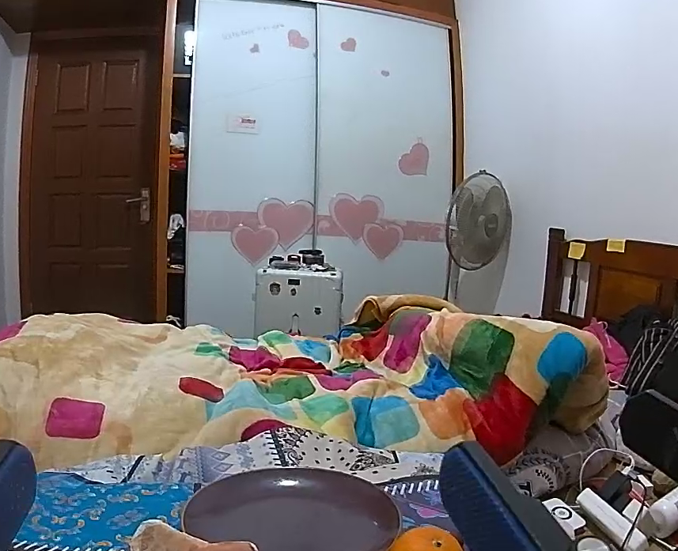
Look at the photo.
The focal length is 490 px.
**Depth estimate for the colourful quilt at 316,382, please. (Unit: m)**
0.93m.

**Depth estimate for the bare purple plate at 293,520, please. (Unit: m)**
0.40m.

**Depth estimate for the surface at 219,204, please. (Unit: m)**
2.22m.

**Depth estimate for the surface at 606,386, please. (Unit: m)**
0.86m.

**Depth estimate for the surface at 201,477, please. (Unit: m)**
0.58m.

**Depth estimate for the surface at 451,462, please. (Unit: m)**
0.11m.

